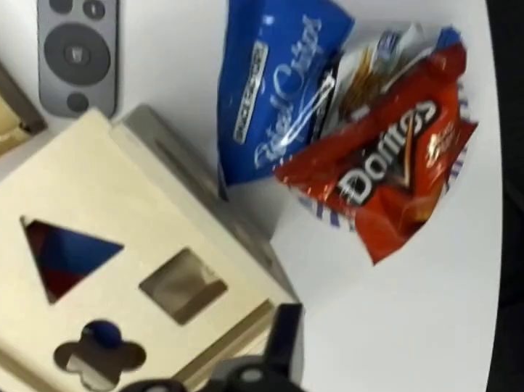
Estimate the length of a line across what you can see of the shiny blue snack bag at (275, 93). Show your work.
Real span ~ 6.1 cm
Endpoints: (217, 86), (319, 99)
Apparent span = sqrt((319 - 217)**2 + (99 - 86)**2) = 103 px
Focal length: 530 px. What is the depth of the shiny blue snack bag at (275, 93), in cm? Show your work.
Depth = focal length * real span / apparent span = 530 * 6.1 / 103 = 31.4 cm
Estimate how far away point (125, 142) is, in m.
0.25
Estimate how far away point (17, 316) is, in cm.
27.5
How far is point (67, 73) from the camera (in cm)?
35.2
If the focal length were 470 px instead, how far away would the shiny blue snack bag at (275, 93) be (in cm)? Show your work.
Depth = focal length * real span / apparent span = 470 * 6.1 / 103 = 27.8 cm
